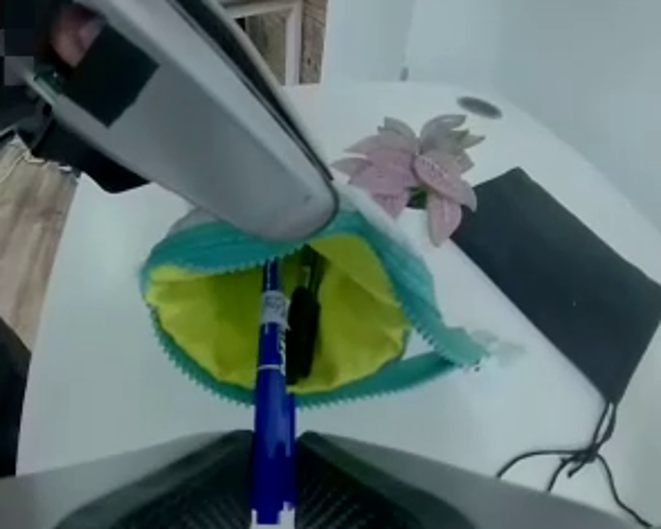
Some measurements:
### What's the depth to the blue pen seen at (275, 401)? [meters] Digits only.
0.114

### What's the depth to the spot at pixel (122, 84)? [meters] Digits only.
0.056

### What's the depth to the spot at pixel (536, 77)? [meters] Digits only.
0.488

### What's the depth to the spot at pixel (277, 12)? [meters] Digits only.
1.457

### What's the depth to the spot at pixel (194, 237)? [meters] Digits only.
0.104

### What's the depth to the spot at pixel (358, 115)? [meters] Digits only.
0.391

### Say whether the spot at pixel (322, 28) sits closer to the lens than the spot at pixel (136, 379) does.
No

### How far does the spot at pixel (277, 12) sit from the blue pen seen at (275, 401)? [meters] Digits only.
1.890

